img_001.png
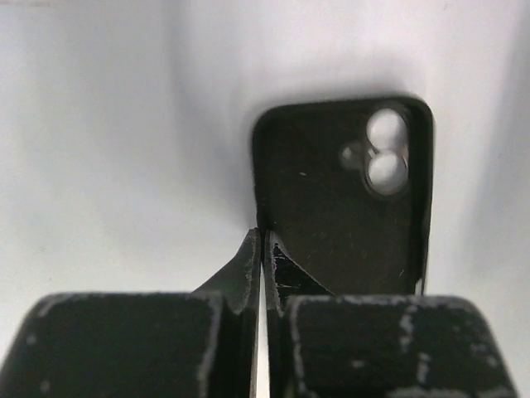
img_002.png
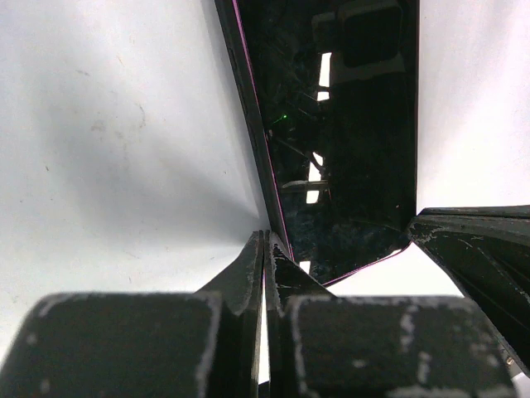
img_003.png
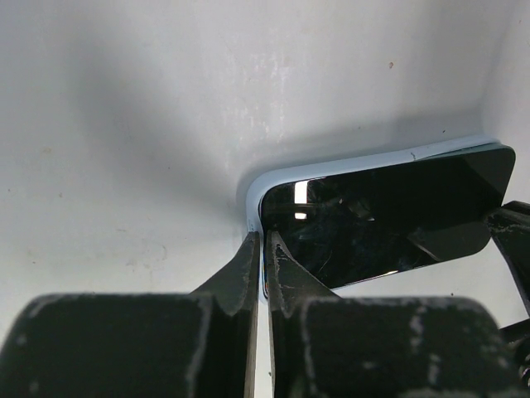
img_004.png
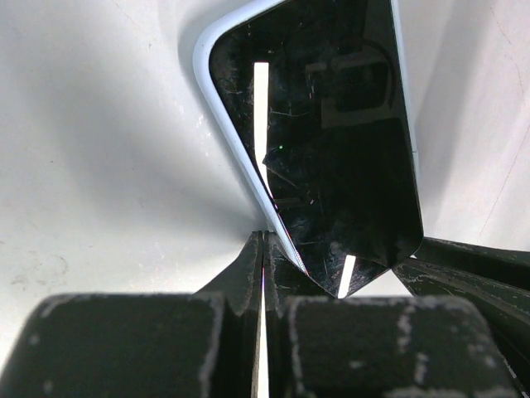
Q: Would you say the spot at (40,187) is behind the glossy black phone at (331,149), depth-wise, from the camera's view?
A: No
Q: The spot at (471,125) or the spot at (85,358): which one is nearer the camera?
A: spot at (85,358)
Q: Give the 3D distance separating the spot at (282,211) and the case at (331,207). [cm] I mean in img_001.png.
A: 2.3
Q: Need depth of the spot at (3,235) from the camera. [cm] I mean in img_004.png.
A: 10.5
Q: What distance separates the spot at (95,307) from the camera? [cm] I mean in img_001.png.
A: 3.3
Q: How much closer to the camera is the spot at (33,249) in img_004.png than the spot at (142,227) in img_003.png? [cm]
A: 2.7
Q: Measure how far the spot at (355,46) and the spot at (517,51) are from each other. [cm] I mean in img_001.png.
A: 6.9
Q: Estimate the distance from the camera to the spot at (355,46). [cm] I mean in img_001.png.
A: 12.7
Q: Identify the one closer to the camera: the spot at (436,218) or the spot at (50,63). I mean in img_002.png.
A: spot at (50,63)
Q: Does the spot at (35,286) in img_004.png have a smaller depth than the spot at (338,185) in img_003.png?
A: Yes
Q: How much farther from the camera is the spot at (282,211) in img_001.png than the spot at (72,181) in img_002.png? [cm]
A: 4.0
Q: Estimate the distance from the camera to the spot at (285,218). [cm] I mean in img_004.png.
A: 13.8
